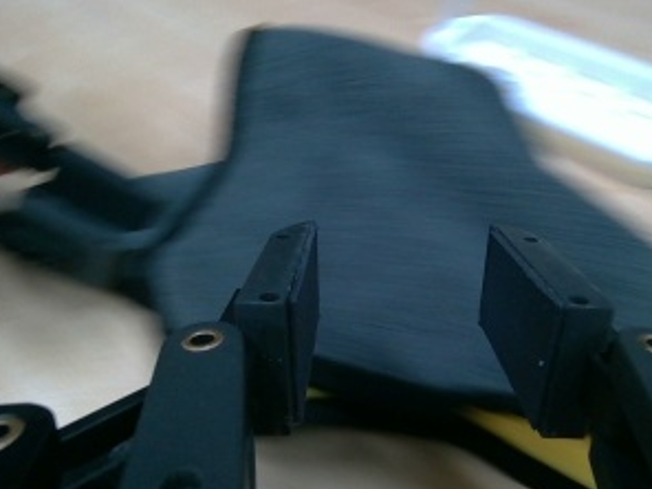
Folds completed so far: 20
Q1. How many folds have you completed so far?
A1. 20 folds

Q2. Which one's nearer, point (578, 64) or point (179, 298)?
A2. point (179, 298)

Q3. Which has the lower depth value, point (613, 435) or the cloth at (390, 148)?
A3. point (613, 435)

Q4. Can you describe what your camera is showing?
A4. My open black gripper jaws are in front of a dark, blurry piece of fabric, with something yellow under it, a pale surface around it and a bright, shiny object at the upper right.

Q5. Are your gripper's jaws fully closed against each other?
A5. No, they're apart.

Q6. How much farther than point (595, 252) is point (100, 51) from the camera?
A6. 13.4 centimeters

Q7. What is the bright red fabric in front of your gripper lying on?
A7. The fabric in front of my gripper is actually dark blue-grey, not bright red, and it's over a pale surface with something yellow showing beneath it.

